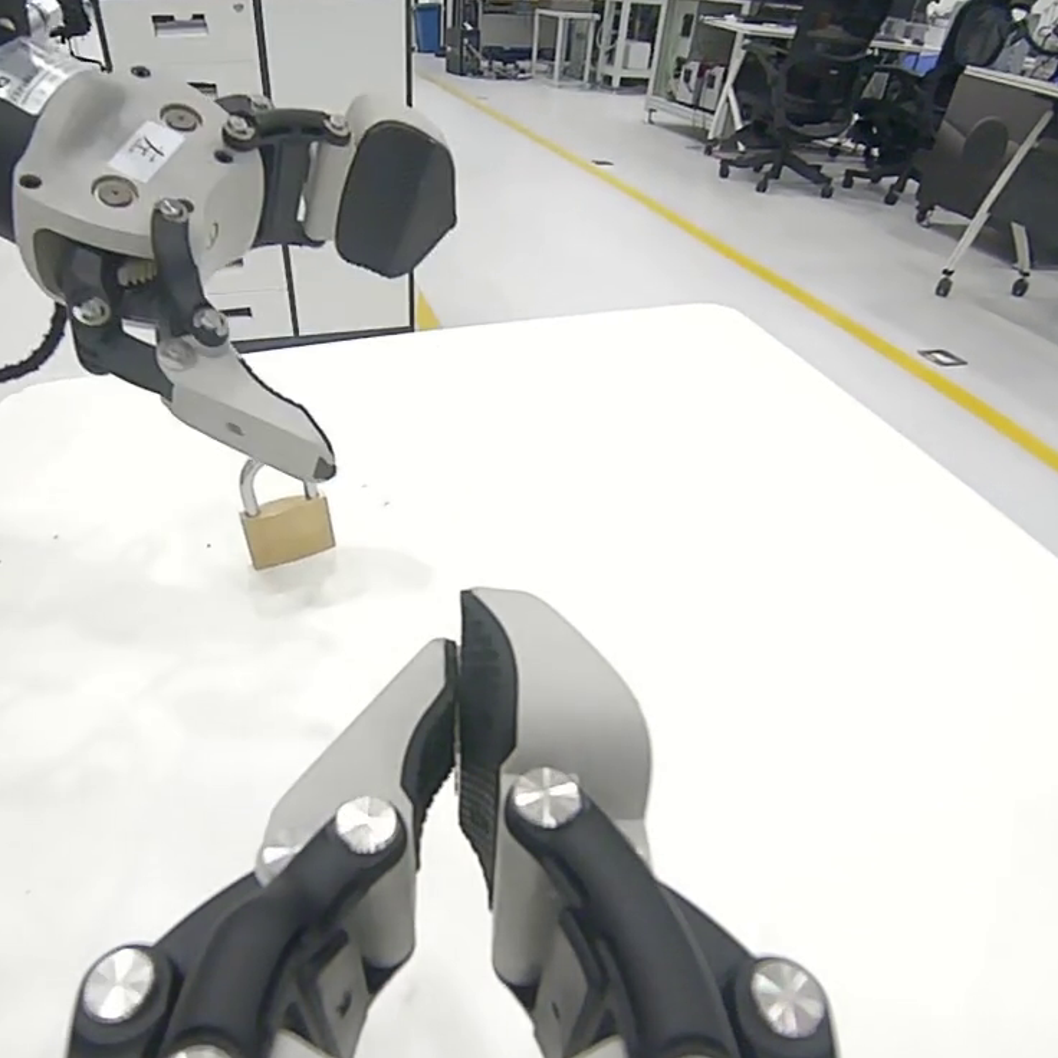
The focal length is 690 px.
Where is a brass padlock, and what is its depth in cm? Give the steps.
Location: (289, 529)
Edges: (241, 518), (325, 497)
Span in the image = √((325 − 241)² + (518 − 497)²) = 87 px
Actual span ≈ 4.4 cm
Depth = focal length × actual span ÷ span in the image = 690 × 4.4 ÷ 87 = 34.9 cm
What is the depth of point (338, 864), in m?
0.077
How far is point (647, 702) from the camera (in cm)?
29.3
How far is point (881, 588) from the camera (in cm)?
34.2
